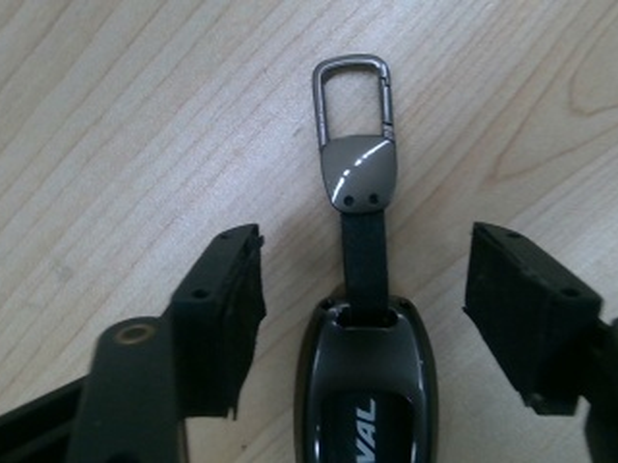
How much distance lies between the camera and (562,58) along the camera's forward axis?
0.371 feet

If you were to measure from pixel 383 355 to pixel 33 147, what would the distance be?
0.121 meters

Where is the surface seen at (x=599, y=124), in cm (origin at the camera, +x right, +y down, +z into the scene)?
(8.2, -3.0, 11.5)

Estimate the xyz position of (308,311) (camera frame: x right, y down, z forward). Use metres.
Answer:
(0.000, 0.025, 0.131)

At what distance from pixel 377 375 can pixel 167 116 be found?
96 millimetres

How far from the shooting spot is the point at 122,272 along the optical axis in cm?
13.4

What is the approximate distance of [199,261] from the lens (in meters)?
0.083

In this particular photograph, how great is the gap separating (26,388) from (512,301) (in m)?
0.154

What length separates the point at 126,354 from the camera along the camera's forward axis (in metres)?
0.062

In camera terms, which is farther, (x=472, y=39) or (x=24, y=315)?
(x=24, y=315)

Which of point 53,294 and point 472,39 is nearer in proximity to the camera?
point 472,39

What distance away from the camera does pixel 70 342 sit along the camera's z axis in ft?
0.457

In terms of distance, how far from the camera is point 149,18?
0.395ft

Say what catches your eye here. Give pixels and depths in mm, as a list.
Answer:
- silver clip (354, 99): 120 mm
- dark car key fob (367, 386): 115 mm

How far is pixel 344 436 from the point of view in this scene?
0.392ft

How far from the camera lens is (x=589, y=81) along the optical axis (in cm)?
11.3

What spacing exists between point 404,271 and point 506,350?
0.153 feet

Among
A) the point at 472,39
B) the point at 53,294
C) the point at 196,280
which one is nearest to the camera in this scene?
the point at 196,280
